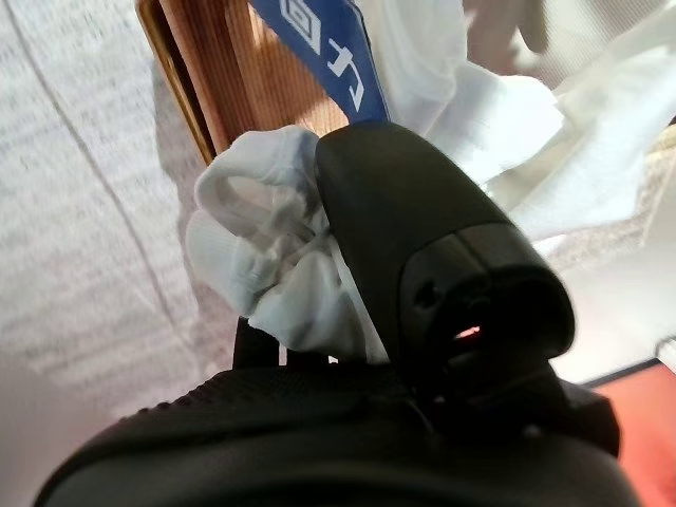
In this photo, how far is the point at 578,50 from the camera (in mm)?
363

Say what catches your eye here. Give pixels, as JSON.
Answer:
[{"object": "white garment", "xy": [276, 275]}, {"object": "basket", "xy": [255, 95]}]
